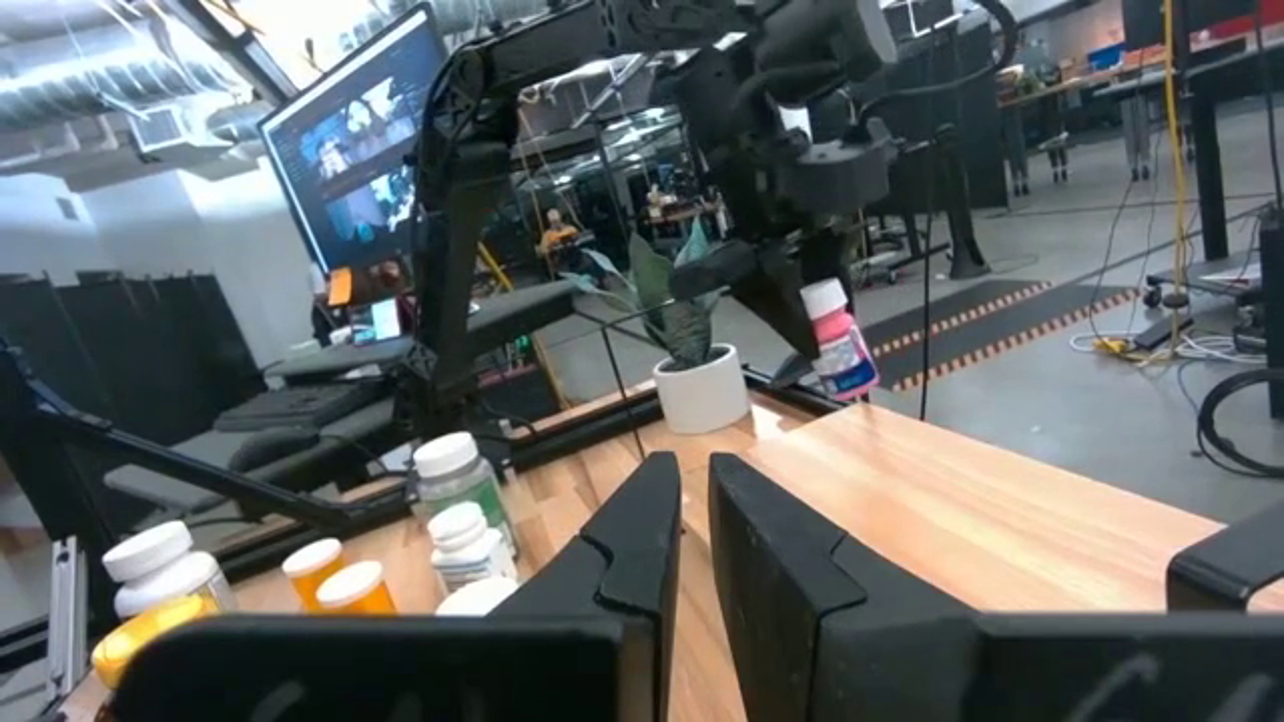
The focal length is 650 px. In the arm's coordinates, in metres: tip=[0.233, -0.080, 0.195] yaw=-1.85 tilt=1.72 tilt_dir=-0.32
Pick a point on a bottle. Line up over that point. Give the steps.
Bottle: pixel (839, 345)
Going straight down, the gripper lands: below the image
Offset right in the image ≈ 0.113 m
Offset up in the image ≈ 0.333 m
Image right, in the arm's axes = (cos(yaw), sin(yaw)) = (cos(-1.85), sin(-1.85)) = (-0.276, -0.961)
Image up, in the arm's axes = (-sin(yaw), cos(yaw)) = (0.961, -0.276)
Move = offset right × image right + offset up × image up = 0.113 × (-0.276, -0.961) + 0.333 × (0.961, -0.276) = (0.289, -0.201) m
New position = tip + move = (0.233, -0.080) + (0.289, -0.201) = (0.522, -0.281) m
Distance to move = √(0.289² + (-0.201)²) = 0.352 m
Lined up before the move (within 0.02 m)? 0.352 ≥ 0.02, so no
